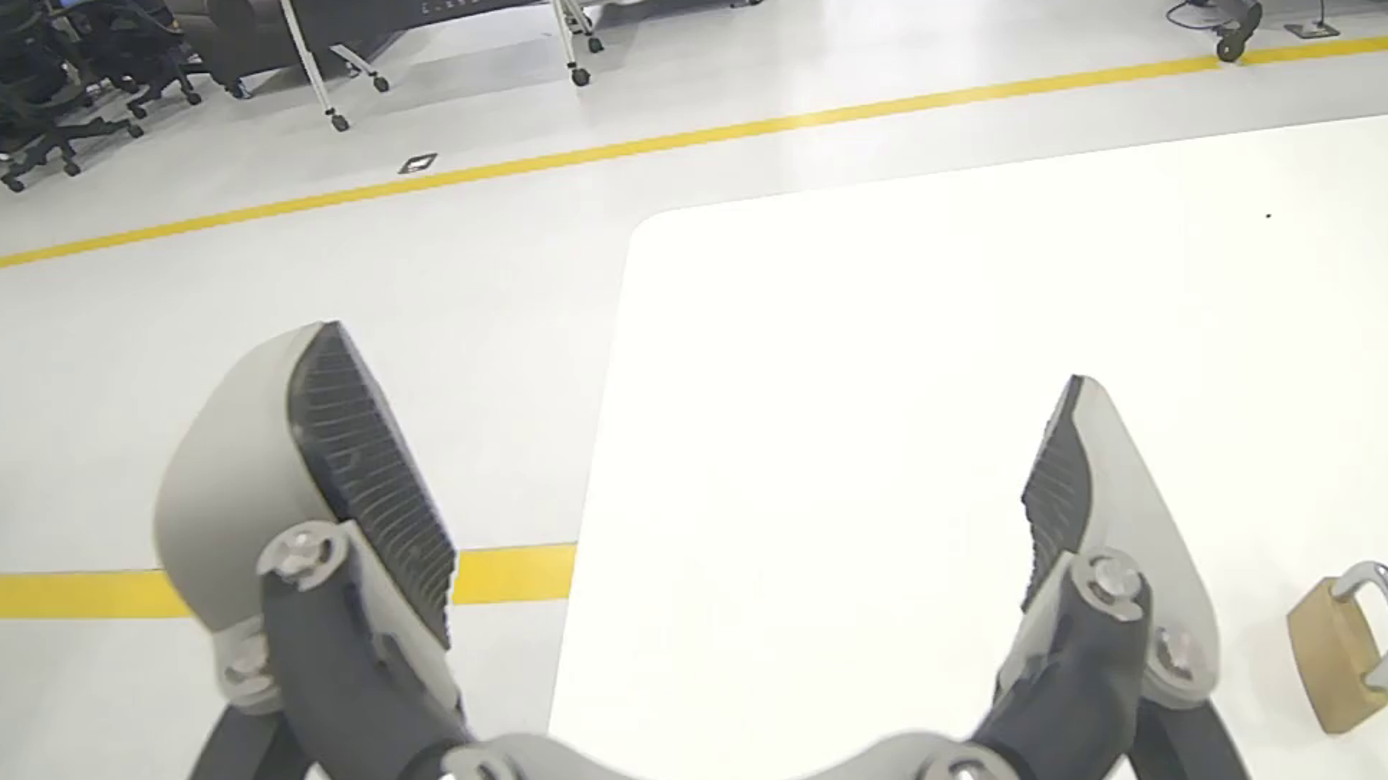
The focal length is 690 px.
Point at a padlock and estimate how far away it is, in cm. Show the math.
Location: (1348, 680)
Edge pixels: (1328, 578), (1385, 703)
Size in the image = sqrt((1385 - 1328)**2 + (703 - 578)**2) = 137 px
Real size ~ 4.2 cm
Depth = focal length * real size / size in the image = 690 * 4.2 / 137 = 21.2 cm
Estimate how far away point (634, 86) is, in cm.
251.7
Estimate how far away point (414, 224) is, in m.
2.099
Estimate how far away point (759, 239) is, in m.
0.480
